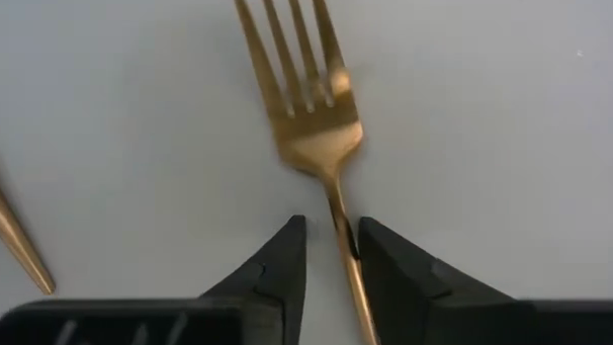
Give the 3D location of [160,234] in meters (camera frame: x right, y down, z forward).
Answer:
(-0.047, 0.020, 0.104)

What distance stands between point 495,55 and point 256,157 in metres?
0.067

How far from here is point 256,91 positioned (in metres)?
0.083

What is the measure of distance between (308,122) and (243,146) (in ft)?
0.063

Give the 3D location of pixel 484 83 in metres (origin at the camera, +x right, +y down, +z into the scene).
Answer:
(0.046, -0.023, 0.085)

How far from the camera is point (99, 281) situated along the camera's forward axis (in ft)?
0.370

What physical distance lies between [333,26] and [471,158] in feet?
0.179

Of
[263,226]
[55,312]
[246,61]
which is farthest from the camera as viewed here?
[263,226]

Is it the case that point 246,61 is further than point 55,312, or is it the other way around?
point 246,61

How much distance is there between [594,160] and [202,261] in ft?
0.413

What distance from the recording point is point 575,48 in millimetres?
82

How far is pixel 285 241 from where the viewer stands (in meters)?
0.084

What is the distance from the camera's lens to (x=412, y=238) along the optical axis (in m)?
0.109

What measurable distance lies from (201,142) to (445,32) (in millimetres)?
68

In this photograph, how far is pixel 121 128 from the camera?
87 mm

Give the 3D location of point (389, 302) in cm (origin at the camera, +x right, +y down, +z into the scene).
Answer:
(2.0, 3.1, 7.7)

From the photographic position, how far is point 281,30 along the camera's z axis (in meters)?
0.078

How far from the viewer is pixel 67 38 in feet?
0.248

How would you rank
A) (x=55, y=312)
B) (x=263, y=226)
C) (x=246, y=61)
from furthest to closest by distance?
1. (x=263, y=226)
2. (x=246, y=61)
3. (x=55, y=312)

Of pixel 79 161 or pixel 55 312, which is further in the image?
pixel 79 161

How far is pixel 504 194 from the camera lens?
0.334 ft

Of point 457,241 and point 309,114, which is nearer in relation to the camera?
point 309,114
